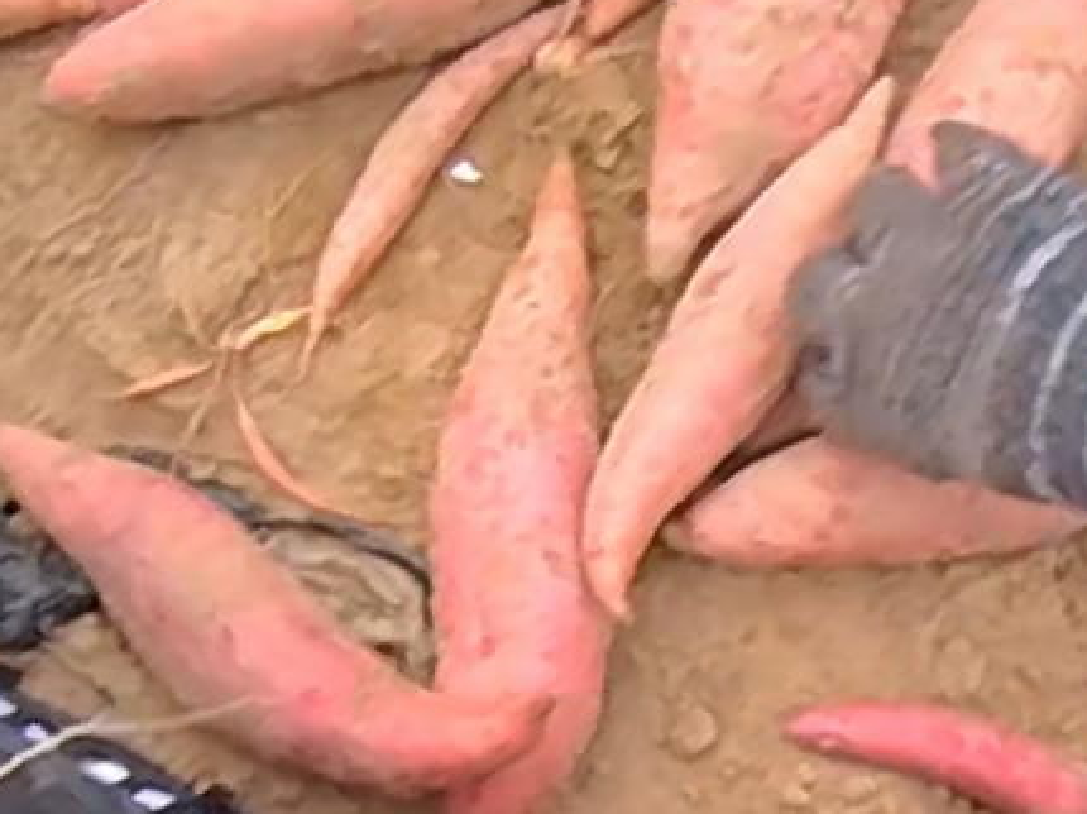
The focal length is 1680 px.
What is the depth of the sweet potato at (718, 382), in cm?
55.3
